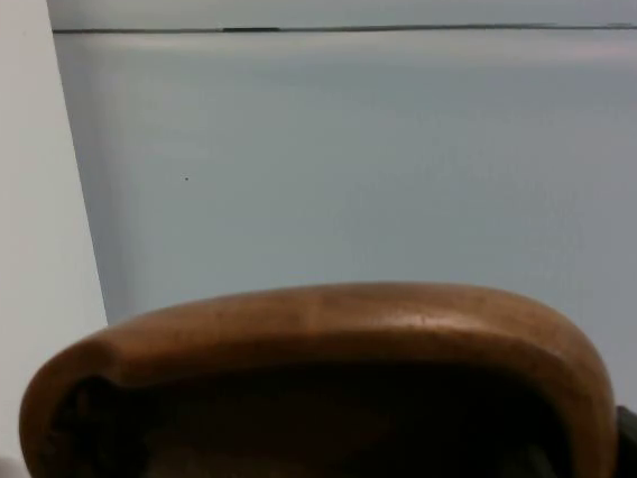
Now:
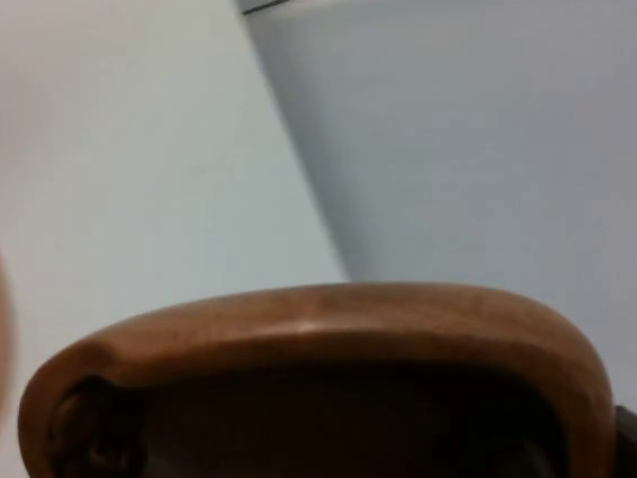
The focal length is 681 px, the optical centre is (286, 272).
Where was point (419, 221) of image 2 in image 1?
[185, 277]
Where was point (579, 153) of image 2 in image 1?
[335, 242]
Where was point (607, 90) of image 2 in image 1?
[365, 194]
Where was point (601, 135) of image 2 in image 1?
[355, 230]
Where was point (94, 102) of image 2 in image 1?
out of view
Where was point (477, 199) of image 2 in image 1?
[243, 266]
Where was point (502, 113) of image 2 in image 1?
[279, 194]
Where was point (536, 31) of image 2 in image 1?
[318, 131]
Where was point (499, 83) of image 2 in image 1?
[280, 167]
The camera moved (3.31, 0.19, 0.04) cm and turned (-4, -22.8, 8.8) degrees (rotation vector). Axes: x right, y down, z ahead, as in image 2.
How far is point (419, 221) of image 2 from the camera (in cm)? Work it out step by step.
In image 1: (185, 277)
Lens distortion: small
Corrected for the turn = (185, 277) rotated by (4, 22.8, -8.8) degrees = (458, 223)
Parallax in x = 458 - 419 = 39 px
Pixels from centre = 458 - 286 = 172 px
Depth = (focal length * move right - pixels from centre * move ahead) / parallax = (681 * 3.31 - 172 * 0.04) / 39 = (2254.11 - 6.88) / 39 = 2247.23 / 39 = 57.6 cm
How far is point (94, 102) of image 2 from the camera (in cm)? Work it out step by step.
In image 1: out of view, so can't triangulate
Depth by eye ≈ 41.4 cm
